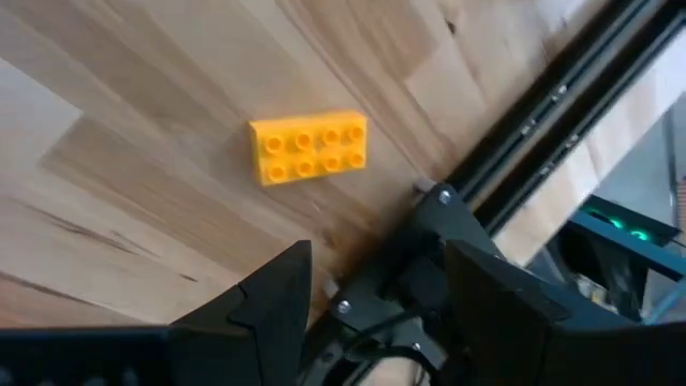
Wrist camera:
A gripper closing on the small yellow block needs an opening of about 33 millimetres.
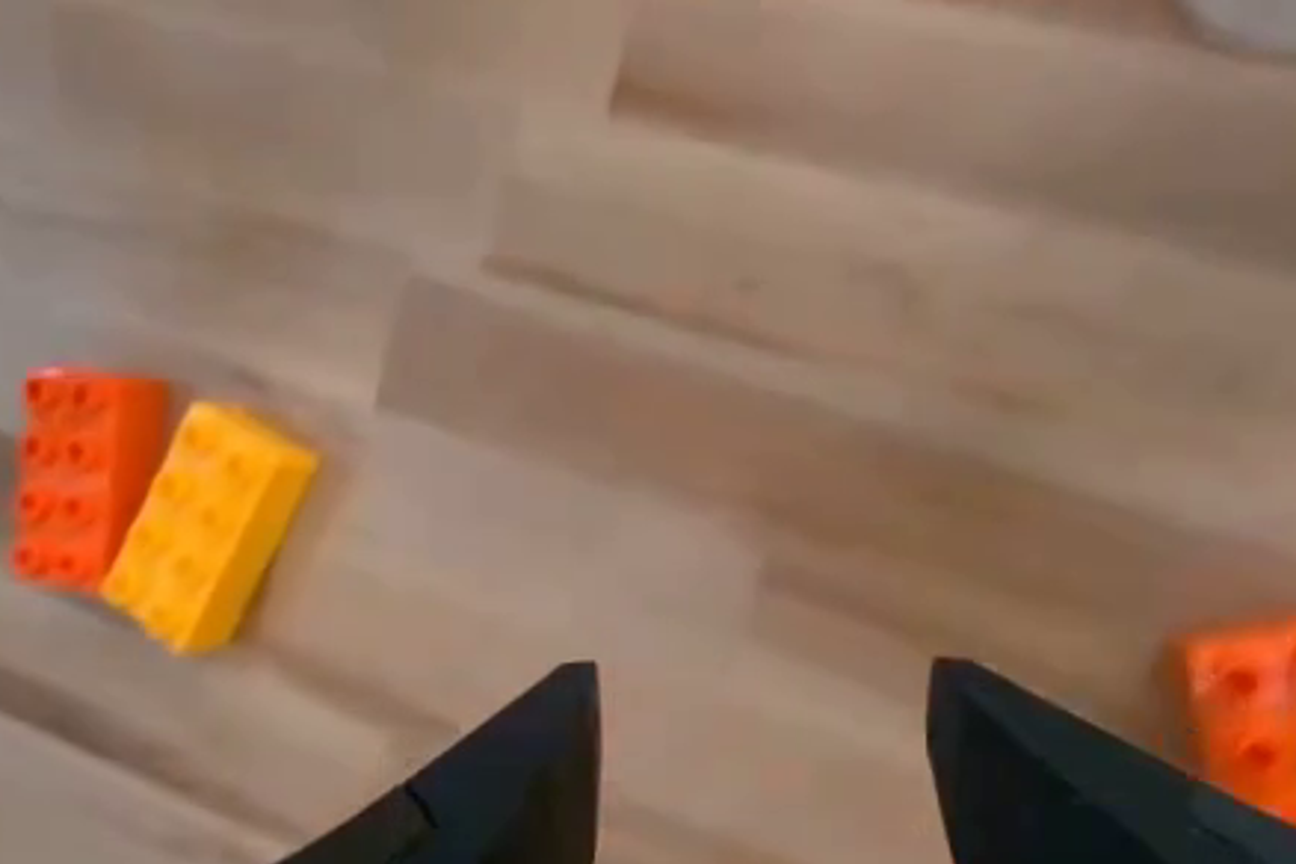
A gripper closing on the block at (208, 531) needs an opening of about 37 millimetres.
